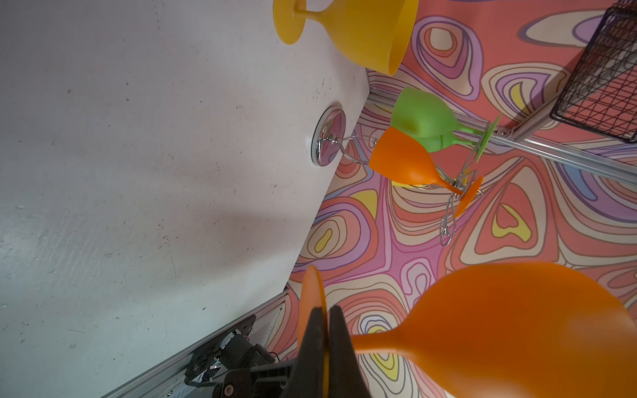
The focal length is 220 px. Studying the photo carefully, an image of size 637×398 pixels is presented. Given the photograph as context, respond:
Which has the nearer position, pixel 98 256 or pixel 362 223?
pixel 98 256

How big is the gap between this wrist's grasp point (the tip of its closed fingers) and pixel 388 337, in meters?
0.050

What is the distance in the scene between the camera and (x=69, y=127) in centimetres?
17.3

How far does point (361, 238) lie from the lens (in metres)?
0.763

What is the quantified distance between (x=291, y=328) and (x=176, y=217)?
668 mm

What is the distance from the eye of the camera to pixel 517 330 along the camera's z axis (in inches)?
4.30

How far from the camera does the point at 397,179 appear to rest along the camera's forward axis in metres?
0.405

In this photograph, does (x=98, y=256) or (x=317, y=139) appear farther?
(x=317, y=139)

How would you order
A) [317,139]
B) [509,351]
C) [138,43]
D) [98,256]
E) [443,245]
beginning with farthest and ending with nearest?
[443,245] → [317,139] → [98,256] → [138,43] → [509,351]

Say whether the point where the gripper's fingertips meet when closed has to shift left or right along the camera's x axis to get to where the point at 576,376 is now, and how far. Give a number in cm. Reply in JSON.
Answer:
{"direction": "right", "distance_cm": 11.7}

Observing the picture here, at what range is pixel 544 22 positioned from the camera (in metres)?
0.378

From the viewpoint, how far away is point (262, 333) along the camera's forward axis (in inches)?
29.33

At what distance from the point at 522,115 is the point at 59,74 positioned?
2.789 ft

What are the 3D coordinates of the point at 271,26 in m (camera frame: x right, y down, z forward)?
(-0.066, -0.214, 0.302)

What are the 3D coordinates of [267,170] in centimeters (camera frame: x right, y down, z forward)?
(-10.0, -4.3, 41.8)

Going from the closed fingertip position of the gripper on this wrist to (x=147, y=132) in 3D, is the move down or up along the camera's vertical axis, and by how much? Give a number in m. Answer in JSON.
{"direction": "up", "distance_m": 0.109}

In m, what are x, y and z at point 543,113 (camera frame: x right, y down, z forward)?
(0.502, -0.172, 0.501)

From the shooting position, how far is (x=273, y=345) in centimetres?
81.1

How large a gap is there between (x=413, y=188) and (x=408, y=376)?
1.759ft

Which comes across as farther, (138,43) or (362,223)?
(362,223)

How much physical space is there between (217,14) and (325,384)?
1.005 feet

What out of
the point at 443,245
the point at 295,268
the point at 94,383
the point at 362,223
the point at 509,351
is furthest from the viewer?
the point at 295,268

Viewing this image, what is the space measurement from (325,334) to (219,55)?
288 mm

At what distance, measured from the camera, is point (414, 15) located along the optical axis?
0.275 metres

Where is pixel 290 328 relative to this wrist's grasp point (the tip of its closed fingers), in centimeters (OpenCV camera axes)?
(-10.8, 39.7, 70.7)

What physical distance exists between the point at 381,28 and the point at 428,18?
324 mm

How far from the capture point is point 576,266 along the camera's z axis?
1.915 feet
